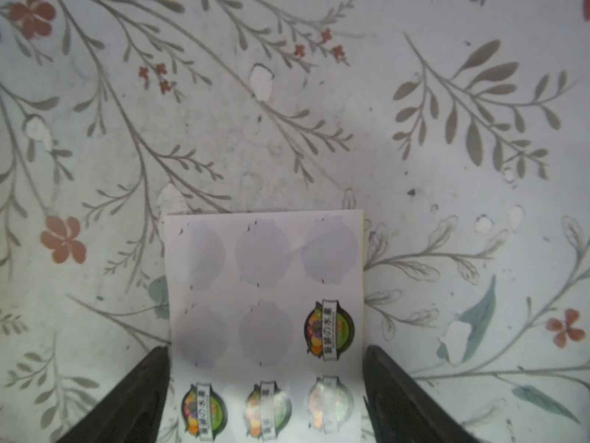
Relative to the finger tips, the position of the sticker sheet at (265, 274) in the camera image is higher.
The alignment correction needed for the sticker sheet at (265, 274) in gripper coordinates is 0.3 cm left and 2.9 cm up.
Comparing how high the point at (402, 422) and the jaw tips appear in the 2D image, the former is lower.
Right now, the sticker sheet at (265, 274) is 3.1 cm from the gripper tips.
